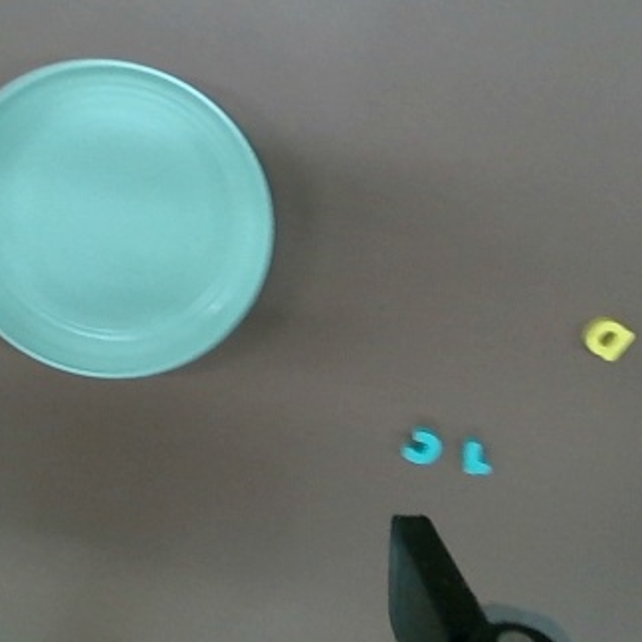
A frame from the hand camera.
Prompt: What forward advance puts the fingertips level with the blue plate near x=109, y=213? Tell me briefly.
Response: 32.2 cm forward.

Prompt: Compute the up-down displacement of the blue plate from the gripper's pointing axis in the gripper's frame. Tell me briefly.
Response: Roughly 5.3 cm up.

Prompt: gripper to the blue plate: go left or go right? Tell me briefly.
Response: Left for the blue plate.

